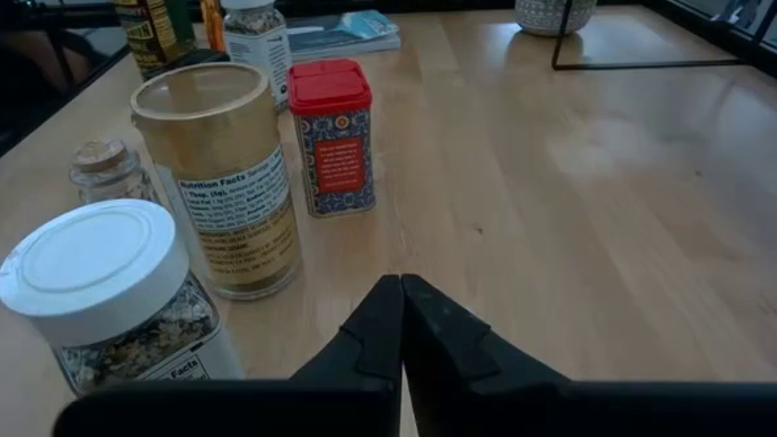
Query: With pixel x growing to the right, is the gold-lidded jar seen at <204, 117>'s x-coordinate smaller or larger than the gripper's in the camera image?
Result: smaller
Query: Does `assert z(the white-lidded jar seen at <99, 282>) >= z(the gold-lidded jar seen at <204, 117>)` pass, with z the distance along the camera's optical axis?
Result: no
